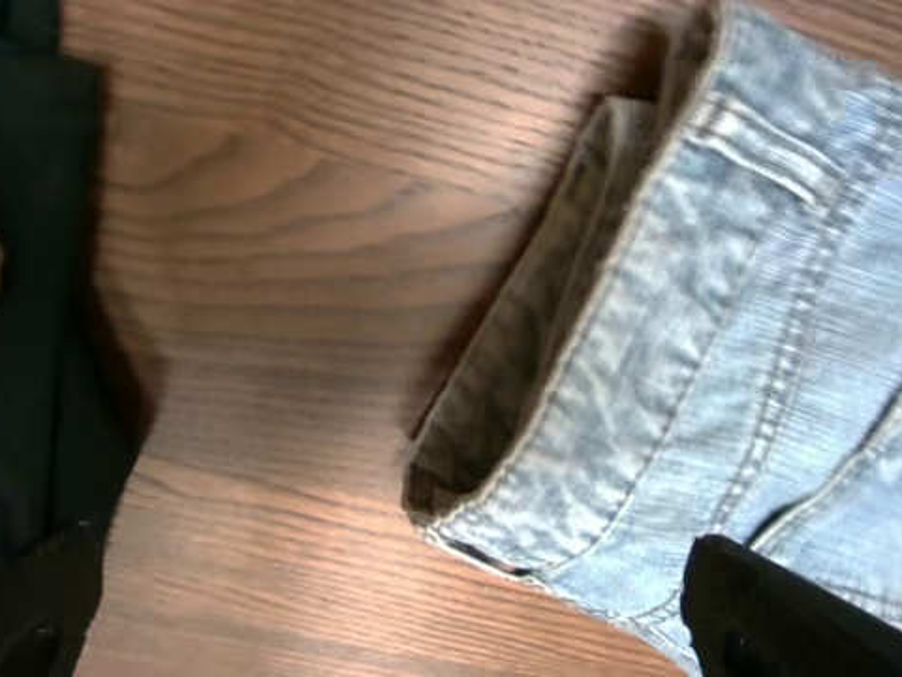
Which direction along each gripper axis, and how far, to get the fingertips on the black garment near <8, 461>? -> left by 12.5cm, down by 5.0cm, forward by 8.8cm
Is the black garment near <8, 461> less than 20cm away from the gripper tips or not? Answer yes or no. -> yes
